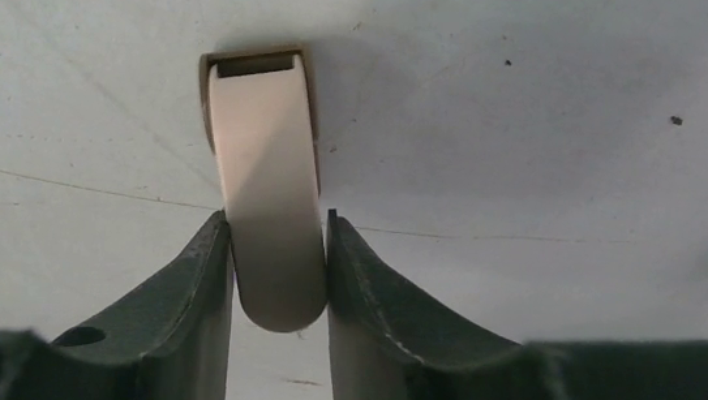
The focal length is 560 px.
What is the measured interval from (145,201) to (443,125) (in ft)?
0.319

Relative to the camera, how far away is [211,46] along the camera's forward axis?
140 millimetres

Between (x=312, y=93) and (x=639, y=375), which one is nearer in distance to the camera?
(x=639, y=375)

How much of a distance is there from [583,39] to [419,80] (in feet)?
0.148

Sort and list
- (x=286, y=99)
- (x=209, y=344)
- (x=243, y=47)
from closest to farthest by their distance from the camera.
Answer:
(x=209, y=344) < (x=286, y=99) < (x=243, y=47)

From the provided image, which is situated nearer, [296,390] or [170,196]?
[170,196]

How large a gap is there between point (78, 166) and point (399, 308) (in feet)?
0.396

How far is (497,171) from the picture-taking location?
0.191 m

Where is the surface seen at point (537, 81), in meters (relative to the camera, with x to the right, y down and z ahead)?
(0.052, -0.034, 0.166)

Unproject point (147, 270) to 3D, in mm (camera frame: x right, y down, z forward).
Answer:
(-76, 26, 202)

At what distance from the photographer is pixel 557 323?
270 mm

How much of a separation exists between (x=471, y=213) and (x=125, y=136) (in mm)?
119

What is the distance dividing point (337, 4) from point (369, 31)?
1.2cm

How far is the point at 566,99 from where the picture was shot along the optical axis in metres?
0.172

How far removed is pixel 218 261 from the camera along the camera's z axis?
10.7 cm

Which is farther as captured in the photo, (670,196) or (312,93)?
(670,196)

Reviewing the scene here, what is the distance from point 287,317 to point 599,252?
14.5 cm

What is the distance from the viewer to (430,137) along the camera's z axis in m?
0.175

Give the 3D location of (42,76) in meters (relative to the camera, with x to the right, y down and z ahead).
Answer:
(-0.083, -0.033, 0.138)

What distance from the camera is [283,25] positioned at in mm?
140

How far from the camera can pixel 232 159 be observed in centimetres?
12.3

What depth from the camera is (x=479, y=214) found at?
0.675 ft

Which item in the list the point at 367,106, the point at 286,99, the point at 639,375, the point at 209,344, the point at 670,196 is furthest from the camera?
the point at 670,196
